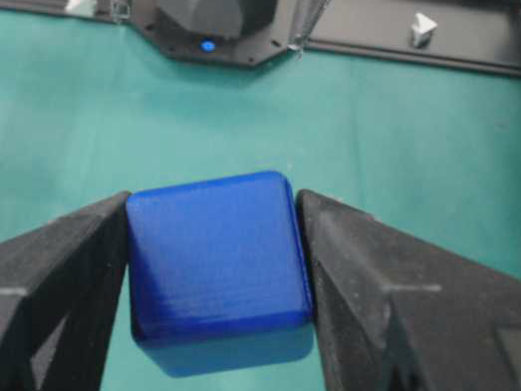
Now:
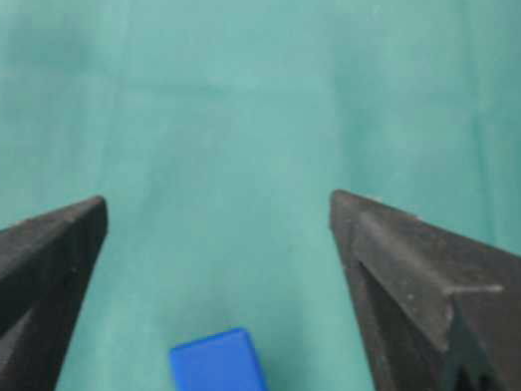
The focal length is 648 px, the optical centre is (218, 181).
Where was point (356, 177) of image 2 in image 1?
hidden
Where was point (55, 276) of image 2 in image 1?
on the gripper
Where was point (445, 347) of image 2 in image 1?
on the gripper
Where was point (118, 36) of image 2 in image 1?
[80, 173]
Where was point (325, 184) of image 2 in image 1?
hidden
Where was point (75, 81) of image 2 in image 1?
[42, 207]
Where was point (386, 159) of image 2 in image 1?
hidden
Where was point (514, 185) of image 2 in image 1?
hidden
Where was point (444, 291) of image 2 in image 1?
on the gripper
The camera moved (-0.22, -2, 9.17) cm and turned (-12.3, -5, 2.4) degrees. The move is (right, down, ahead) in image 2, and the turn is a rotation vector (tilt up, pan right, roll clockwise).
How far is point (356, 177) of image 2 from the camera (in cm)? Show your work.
Match in image 1: hidden, so can't triangulate
Depth by eye: about 40.4 cm
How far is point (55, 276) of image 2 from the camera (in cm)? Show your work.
Match in image 1: it moves with the camera, so can't triangulate
Depth by eye: about 12.7 cm
